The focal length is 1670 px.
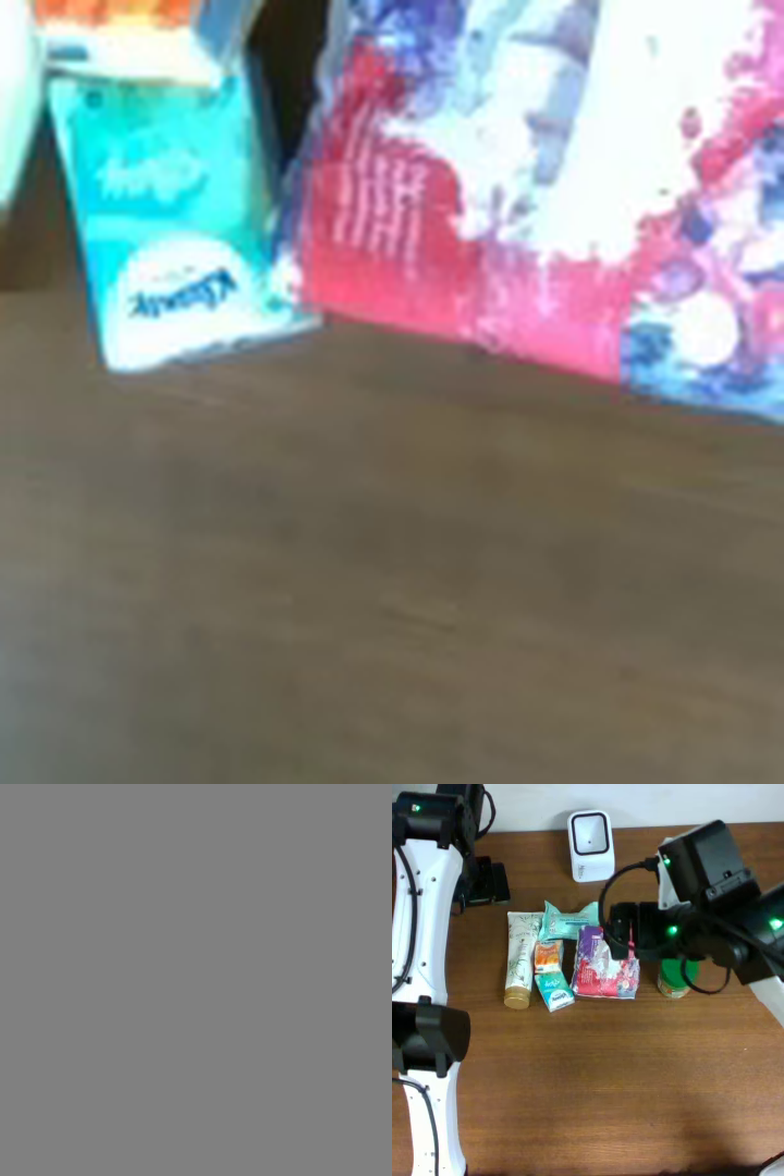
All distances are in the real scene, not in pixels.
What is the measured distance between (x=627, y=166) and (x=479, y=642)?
13.4 centimetres

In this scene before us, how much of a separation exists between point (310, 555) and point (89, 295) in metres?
0.091

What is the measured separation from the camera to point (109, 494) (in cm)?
44.2

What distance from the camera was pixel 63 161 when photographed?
1.365 feet

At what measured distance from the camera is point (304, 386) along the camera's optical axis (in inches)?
16.82

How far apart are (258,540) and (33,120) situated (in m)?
0.123

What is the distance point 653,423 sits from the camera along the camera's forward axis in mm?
404

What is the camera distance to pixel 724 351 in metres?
0.347

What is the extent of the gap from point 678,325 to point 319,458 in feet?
0.374

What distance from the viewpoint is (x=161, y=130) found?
40.4cm

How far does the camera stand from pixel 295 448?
16.86 inches

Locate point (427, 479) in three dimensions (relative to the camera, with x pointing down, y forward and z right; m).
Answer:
(0.021, 0.419, 0.008)

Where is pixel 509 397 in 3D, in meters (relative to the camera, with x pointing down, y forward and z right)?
(0.001, 0.413, 0.028)

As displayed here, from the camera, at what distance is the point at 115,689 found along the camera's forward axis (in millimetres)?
442

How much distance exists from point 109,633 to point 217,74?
0.499 ft

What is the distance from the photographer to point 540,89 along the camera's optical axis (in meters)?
0.340

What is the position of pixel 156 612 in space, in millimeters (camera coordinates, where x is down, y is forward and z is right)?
(57, 439, -62)
